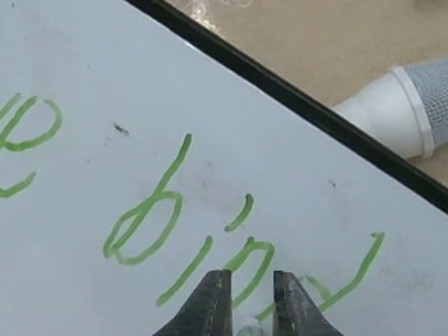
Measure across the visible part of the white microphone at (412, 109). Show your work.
Physical size ≈ 4.5 cm
Edges: (387, 71), (437, 146)
Apparent size = √((437 − 387)² + (146 − 71)²) = 90 px
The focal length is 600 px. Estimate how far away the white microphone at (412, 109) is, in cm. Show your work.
Distance from the camera = focal length × physical size / apparent size = 600 × 4.5 / 90 = 30.0 cm
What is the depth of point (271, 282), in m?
0.182
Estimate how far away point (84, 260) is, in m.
0.195
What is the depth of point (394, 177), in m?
0.168
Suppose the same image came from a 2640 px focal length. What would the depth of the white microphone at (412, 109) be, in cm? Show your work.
Distance from the camera = focal length × physical size / apparent size = 2640 × 4.5 / 90 = 132.0 cm
